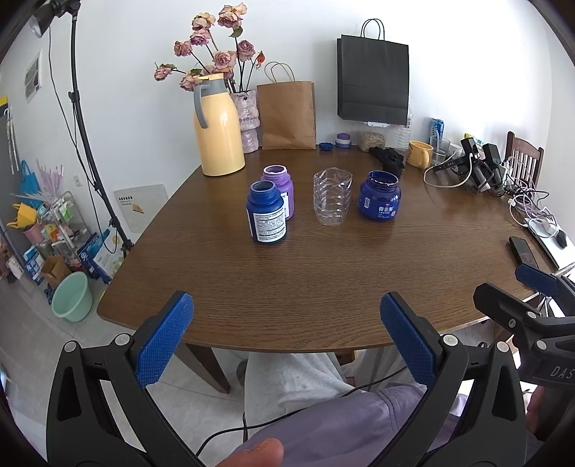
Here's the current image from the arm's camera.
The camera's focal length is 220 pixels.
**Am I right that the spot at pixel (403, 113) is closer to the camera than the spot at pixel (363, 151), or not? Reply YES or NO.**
YES.

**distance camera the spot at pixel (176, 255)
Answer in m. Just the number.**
0.369

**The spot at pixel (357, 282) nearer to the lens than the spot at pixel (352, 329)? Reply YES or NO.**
NO.

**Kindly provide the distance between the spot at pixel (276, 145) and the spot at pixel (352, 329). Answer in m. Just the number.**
0.723

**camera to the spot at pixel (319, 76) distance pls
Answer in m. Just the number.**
0.680

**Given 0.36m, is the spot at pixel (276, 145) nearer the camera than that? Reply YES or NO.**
NO.

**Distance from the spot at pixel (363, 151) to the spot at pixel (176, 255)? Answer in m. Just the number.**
0.723

